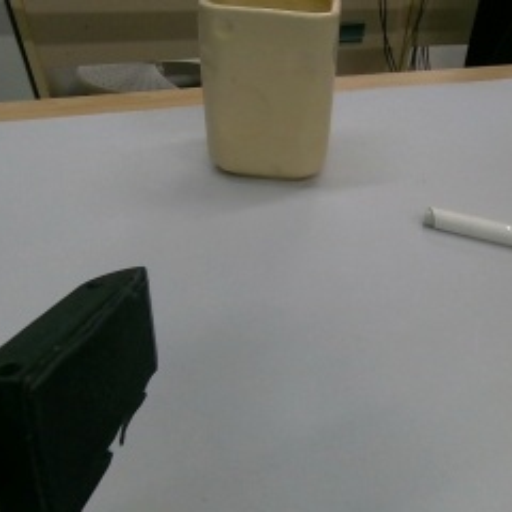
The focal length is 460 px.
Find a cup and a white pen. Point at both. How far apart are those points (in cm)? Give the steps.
Cup: at (267, 37), depth ≈ 25.9 cm
White pen: at (470, 227), depth ≈ 29.4 cm
Difference in the image plane ≈ 16.3 cm
Depth difference = 29.4 - 25.9 = 3.5 cm
Straight-line distance = √(difference in the image plane² + depth difference²) = √(16.3² + 3.5²) = 16.7 cm
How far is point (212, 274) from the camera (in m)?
0.25
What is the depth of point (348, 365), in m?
0.21
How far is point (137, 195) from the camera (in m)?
0.30
